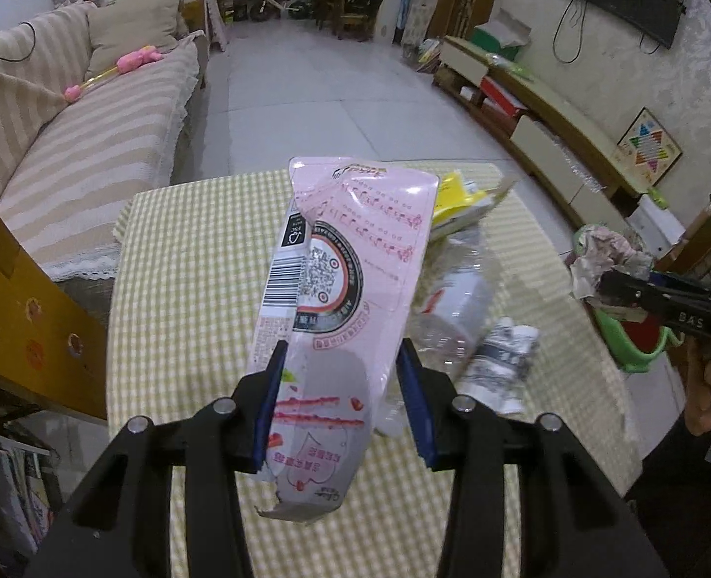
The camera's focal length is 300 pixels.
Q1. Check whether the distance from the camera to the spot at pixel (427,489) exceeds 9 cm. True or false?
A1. True.

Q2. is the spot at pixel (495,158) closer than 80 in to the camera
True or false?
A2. True.

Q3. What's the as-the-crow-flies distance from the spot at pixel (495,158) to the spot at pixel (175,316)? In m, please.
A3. Approximately 1.563 m.

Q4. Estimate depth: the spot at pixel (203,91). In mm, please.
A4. Approximately 1348 mm.

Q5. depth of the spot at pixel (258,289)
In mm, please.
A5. Approximately 267 mm.

